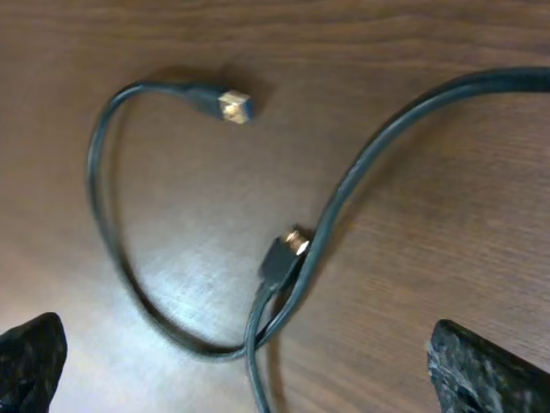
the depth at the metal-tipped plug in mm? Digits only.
165
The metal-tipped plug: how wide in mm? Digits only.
14
